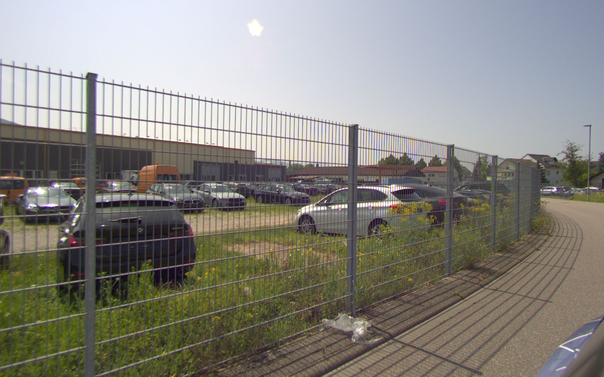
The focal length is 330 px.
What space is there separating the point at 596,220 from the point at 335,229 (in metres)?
13.0

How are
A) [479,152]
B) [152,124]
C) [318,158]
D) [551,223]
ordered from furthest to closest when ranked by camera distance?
[551,223]
[479,152]
[318,158]
[152,124]

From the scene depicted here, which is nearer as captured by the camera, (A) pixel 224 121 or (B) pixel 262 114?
(A) pixel 224 121

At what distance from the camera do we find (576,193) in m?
38.2

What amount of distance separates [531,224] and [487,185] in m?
5.23

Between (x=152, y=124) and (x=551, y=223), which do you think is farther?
(x=551, y=223)

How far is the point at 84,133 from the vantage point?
4930cm

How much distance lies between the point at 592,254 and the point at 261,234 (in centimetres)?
833

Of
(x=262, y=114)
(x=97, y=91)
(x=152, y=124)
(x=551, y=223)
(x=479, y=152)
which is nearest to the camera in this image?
(x=97, y=91)

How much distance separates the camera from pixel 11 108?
181cm

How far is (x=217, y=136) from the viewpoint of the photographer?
100 inches

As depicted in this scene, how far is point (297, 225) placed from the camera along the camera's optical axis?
36.2ft

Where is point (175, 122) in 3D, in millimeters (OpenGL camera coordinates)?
(-901, 456, -2370)

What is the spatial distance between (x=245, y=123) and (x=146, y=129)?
77cm

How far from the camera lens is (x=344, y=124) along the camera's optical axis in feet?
11.5

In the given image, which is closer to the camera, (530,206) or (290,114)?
(290,114)

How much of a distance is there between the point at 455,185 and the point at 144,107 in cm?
486

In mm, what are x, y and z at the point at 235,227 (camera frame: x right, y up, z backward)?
(-2525, -1414, -12648)

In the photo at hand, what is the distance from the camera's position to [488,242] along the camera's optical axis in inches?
301

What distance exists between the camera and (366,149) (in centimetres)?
378

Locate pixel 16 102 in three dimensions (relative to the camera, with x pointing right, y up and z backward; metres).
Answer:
(-1.56, 0.46, -1.82)

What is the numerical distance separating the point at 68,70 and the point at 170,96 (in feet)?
1.90

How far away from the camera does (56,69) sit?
6.40 feet
